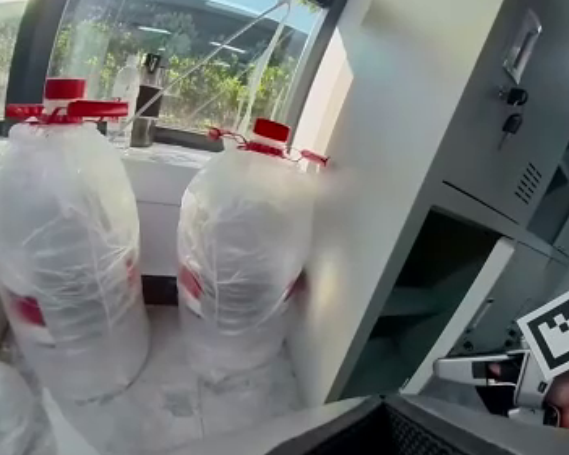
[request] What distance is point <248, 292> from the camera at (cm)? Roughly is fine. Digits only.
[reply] 43
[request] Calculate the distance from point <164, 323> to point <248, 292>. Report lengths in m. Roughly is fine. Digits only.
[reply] 0.35
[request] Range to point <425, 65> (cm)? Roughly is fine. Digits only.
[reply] 27
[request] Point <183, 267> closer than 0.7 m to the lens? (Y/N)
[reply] Y
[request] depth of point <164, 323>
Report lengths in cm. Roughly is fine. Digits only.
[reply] 63
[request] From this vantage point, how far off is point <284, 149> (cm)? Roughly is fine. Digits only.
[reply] 46
